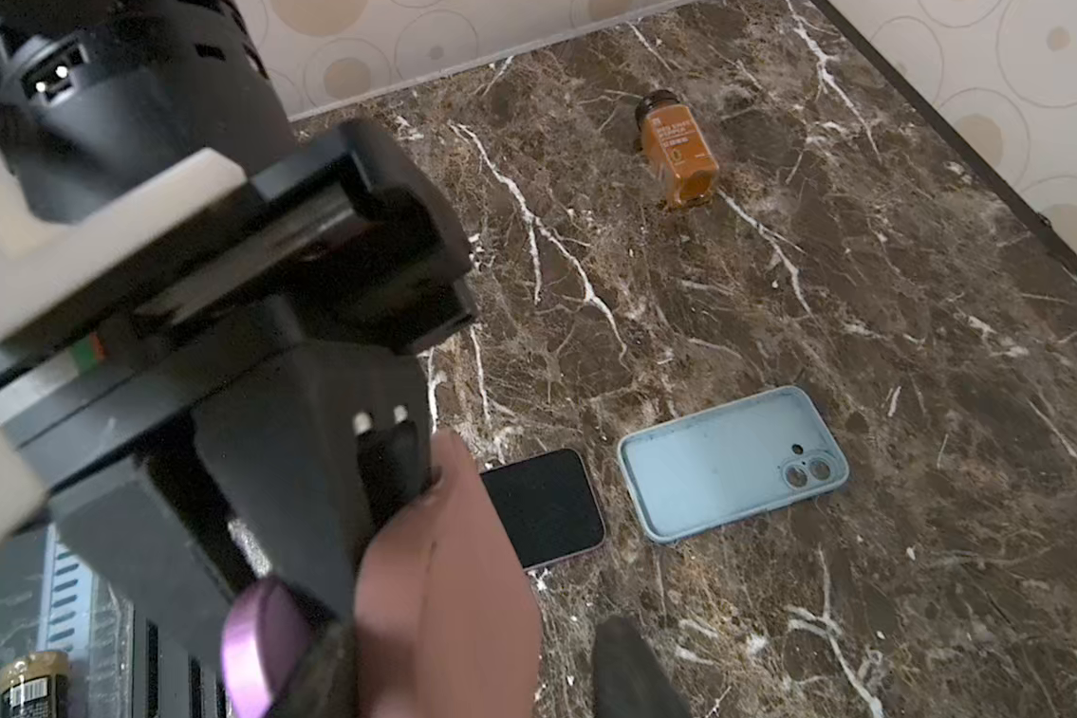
1. Split the photo with one vertical cut so the pink-cased phone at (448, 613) and the orange bottle at (676, 146) land in different parts: is the pink-cased phone in the right or left part?
left
2. If this image were projected onto a thin translucent screen, which side of the pink-cased phone would the orange bottle at (676, 146) seem to be on, left or right, to someone standing beside the projector?
right
3. If this photo were printed and then turned round through a half circle, which side would the light blue case at (733, 462) be on, left or right?
left
4. To touch the orange bottle at (676, 146), would the camera have to travel farther than the pink-cased phone is from it?
yes
5. Suppose a sound pulse were emitted from the camera. Which would it hit sooner, the pink-cased phone or the orange bottle at (676, 146)?
the pink-cased phone
